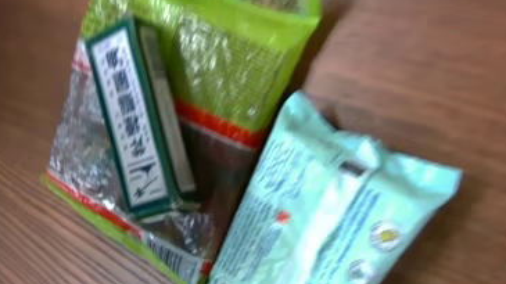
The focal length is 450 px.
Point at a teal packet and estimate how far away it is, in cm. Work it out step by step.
Pixel: (343, 197)
Edge pixels: (238, 210), (382, 279)
Apparent size = sqrt((382 - 238)**2 + (279 - 210)**2) = 160 px
Real size ~ 7.1 cm
Depth = focal length * real size / apparent size = 450 * 7.1 / 160 = 20.0 cm
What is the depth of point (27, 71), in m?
0.329
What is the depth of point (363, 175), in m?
0.184
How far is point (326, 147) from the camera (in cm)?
19.4
